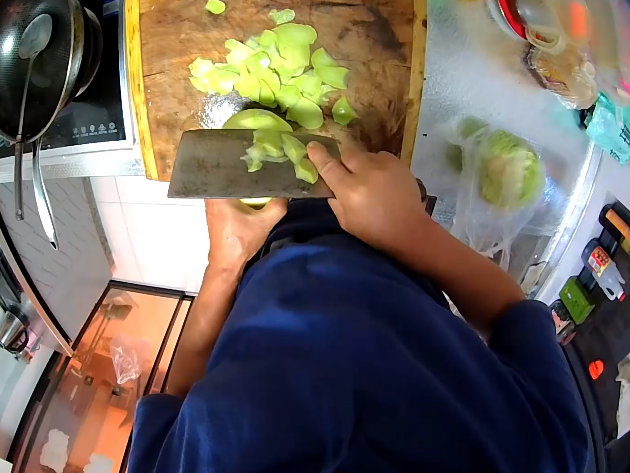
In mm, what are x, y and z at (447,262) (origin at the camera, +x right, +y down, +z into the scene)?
(147, 28, 283)

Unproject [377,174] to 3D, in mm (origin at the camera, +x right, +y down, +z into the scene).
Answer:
(62, -59, 264)

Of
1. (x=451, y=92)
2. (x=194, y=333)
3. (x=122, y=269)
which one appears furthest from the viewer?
(x=122, y=269)

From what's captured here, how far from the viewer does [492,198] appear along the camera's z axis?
0.452m

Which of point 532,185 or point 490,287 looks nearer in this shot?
point 490,287

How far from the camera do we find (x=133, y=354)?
1.154m

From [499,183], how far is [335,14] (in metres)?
0.395

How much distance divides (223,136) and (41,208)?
366mm

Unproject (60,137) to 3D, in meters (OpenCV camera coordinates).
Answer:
(-0.555, -0.228, 0.399)

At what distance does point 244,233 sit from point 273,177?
0.080 m

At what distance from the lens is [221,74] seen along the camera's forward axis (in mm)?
357

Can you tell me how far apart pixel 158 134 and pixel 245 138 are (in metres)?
0.221

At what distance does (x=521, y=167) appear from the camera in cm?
37.7

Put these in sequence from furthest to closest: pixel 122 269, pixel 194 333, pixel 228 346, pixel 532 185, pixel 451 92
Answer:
pixel 122 269 → pixel 451 92 → pixel 532 185 → pixel 194 333 → pixel 228 346

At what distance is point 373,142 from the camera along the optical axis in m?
0.450

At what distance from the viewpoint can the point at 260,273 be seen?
1.041 ft

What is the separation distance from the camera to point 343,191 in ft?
0.896

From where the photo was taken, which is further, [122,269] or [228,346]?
[122,269]

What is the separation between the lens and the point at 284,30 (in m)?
0.331

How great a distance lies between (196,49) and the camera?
13.14 inches

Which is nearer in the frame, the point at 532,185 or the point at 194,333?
the point at 194,333

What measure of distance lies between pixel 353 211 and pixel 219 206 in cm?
15.6

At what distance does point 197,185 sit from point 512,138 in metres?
0.525
